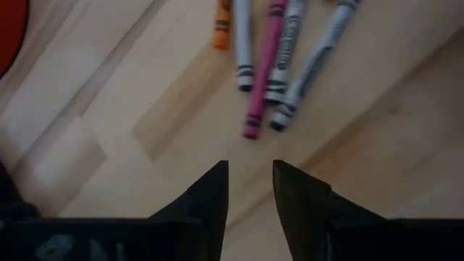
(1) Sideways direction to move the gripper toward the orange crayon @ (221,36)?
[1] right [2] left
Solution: 2
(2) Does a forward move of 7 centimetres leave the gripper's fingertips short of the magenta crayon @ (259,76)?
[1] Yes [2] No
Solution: 2
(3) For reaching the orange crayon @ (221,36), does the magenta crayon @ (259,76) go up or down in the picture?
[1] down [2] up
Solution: 2
